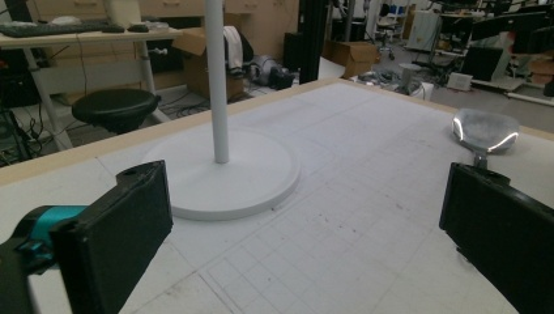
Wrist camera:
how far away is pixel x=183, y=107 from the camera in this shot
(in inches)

87.6 inches

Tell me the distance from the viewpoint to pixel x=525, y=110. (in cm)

251.0 centimetres

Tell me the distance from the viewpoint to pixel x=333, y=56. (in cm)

278.5 centimetres

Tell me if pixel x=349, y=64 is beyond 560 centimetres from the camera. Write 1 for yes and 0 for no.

0

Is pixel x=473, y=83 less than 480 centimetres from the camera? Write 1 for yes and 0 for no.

1

